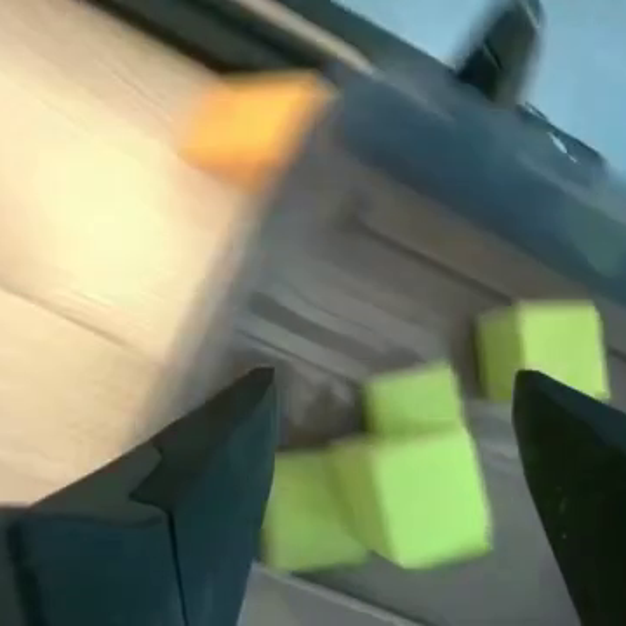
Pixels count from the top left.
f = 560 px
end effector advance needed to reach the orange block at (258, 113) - 9 centimeters
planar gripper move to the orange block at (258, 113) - left: 4 centimeters, then up: 5 centimeters
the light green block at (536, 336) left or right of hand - right
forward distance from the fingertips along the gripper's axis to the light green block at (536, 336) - 8 centimeters
